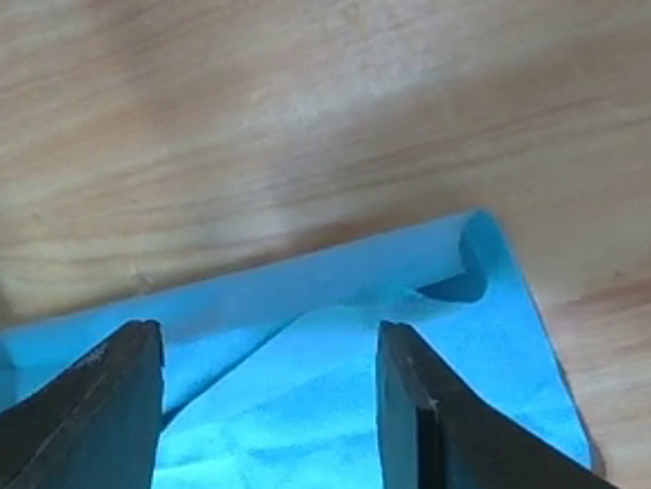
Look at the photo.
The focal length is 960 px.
[request] Pick the farther one: the point at x=274, y=254 or the point at x=594, y=16.
[reply] the point at x=274, y=254
[request] Find the depth of the point at x=227, y=467.
[reply] 202 millimetres
[request] As seen in the photo, which lies farther from the camera: the point at x=409, y=67 or the point at x=247, y=325?
[reply] the point at x=247, y=325
[request] Work out how far the point at x=27, y=230 is from the camera's viewpoint.
[reply] 199 millimetres
[request] Tell me the distance from the camera to the point at x=212, y=256.
[reply] 183 millimetres
[request] For the log: distance between the point at x=227, y=467 and the point at x=274, y=254?
[reply] 53 millimetres
[request] How far is it from the point at x=247, y=325 over to the point at x=212, y=256?
[reply] 15 millimetres
[request] How long would a straight line from the point at x=594, y=16 to the point at x=409, y=67 be?
[reply] 29 millimetres
